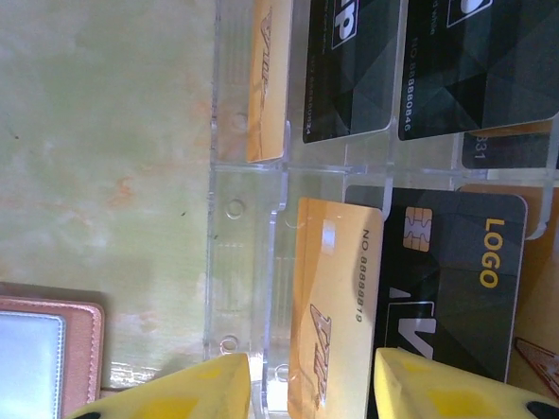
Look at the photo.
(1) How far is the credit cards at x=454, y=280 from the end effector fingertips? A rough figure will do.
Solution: 41 millimeters
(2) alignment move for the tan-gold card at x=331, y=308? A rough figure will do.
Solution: right: 6 millimeters, up: 1 millimeter
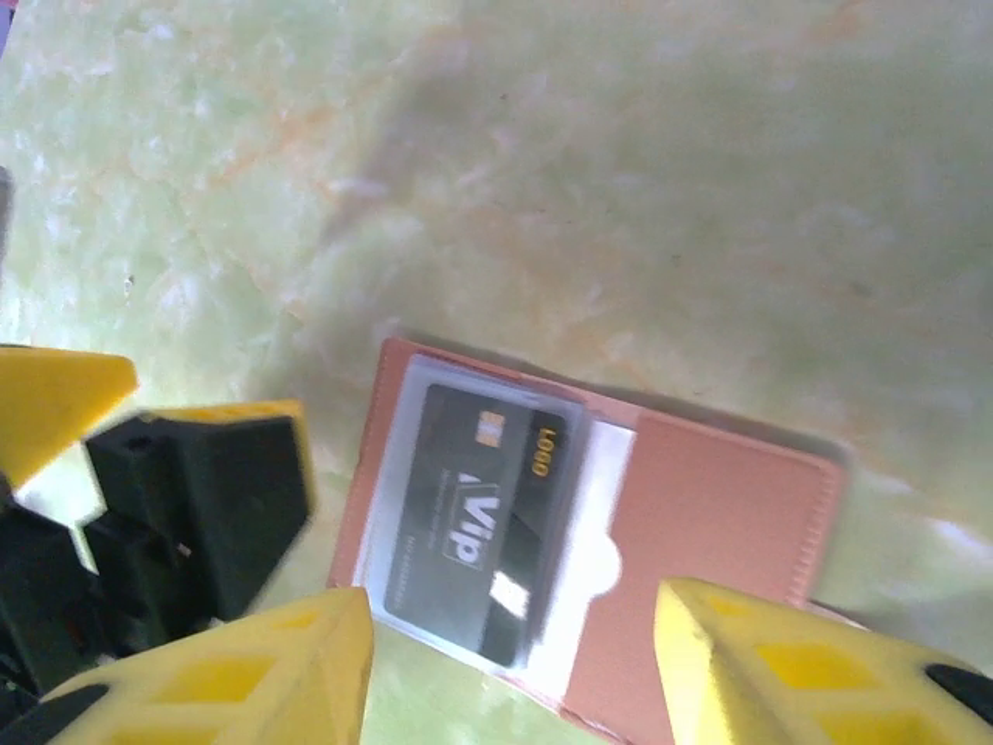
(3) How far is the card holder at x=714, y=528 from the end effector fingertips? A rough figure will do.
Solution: 111 millimeters
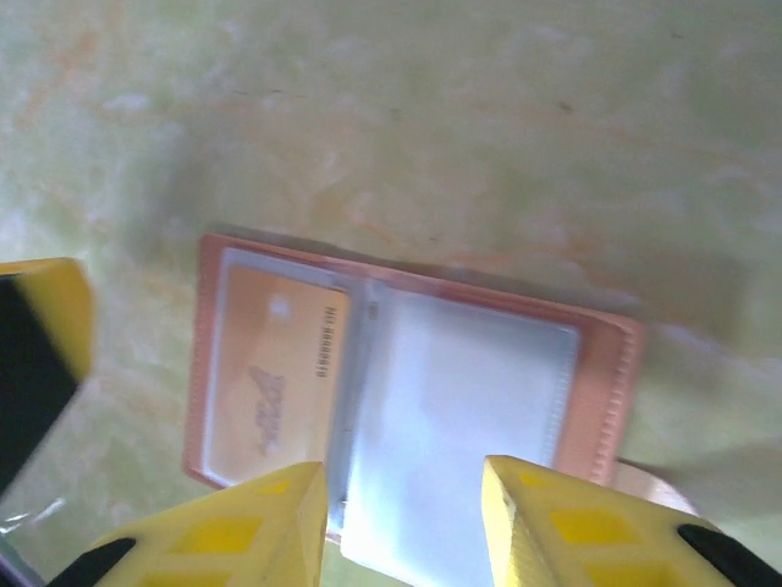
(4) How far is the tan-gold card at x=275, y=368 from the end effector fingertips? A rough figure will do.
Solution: 94 millimeters
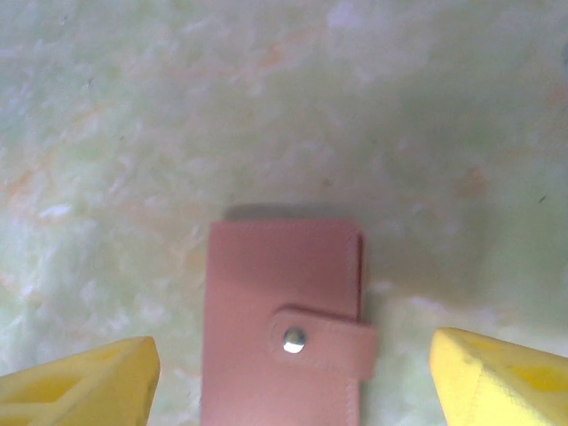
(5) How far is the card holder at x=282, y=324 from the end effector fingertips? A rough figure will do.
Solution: 58 millimeters
